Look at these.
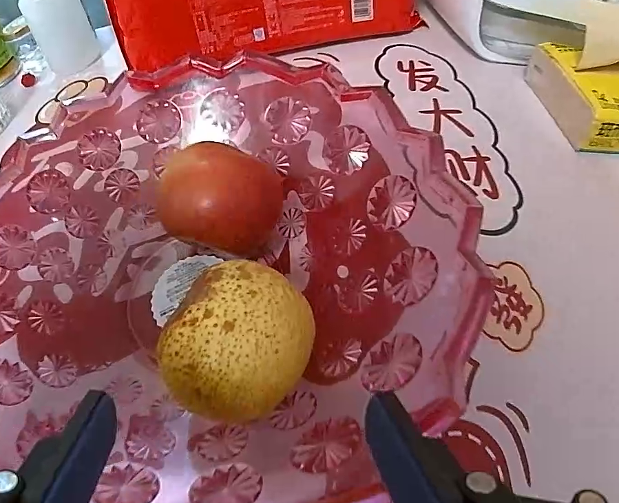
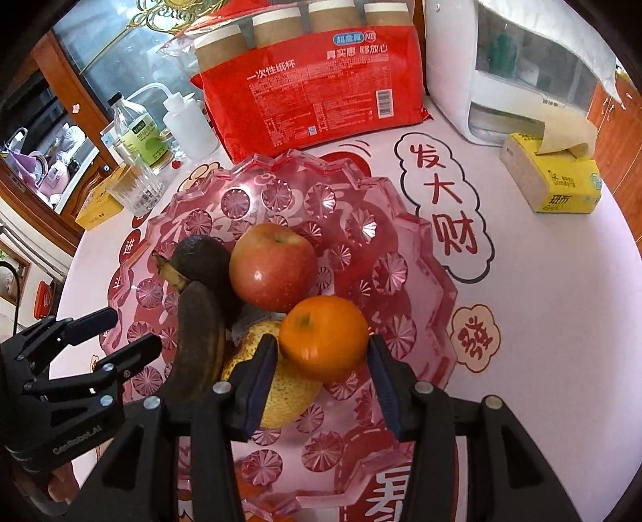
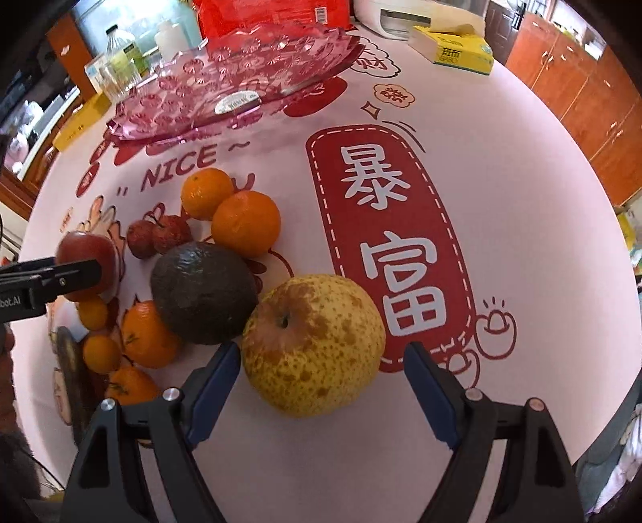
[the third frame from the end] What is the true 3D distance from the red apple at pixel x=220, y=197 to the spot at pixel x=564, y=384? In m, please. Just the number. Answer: 0.217
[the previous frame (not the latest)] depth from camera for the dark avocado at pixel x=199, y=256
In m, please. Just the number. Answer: 0.170
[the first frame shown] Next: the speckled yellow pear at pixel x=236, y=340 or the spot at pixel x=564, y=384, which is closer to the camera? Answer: speckled yellow pear at pixel x=236, y=340
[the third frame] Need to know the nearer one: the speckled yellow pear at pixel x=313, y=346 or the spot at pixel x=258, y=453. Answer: speckled yellow pear at pixel x=313, y=346
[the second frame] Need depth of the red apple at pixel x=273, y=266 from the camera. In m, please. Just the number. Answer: 0.161
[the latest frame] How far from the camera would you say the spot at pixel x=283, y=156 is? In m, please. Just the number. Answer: 0.191
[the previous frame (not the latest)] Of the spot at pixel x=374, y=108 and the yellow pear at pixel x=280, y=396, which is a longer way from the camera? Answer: spot at pixel x=374, y=108
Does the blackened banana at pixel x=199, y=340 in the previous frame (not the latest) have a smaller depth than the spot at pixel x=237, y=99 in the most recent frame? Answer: yes
